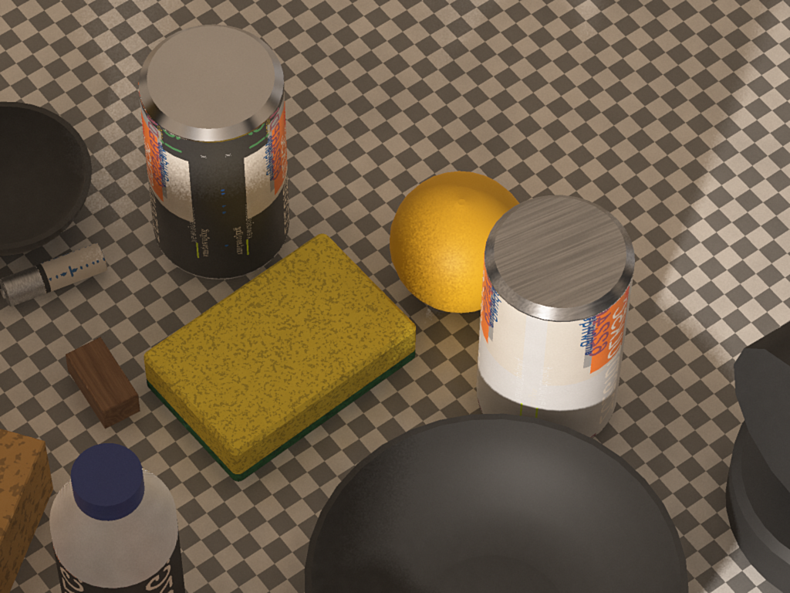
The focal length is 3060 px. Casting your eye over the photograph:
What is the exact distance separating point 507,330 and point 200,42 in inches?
7.77

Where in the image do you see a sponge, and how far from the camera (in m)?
(280,356), 1.418 m

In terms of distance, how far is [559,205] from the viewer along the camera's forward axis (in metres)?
1.351

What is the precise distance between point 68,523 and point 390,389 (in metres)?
0.210

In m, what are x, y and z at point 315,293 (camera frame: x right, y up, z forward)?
(-0.037, 0.002, 1.437)

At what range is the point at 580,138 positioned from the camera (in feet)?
4.986

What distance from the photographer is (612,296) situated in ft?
4.355

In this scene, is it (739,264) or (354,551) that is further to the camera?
(739,264)

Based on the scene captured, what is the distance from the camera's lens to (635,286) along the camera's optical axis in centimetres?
147.3

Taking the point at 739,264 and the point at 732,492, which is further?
the point at 739,264

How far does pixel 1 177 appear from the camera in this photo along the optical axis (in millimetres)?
1500

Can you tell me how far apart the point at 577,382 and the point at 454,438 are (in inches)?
2.46

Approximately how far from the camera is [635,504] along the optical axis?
1.370 meters

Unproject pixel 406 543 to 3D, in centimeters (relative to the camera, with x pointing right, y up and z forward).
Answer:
(0.5, -11.2, 138.6)

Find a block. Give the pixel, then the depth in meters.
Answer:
(102, 382), 1.423 meters

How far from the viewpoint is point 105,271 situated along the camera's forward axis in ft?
4.841

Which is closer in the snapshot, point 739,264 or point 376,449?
point 376,449

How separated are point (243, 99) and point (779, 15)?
32.6cm

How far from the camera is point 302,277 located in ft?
4.730
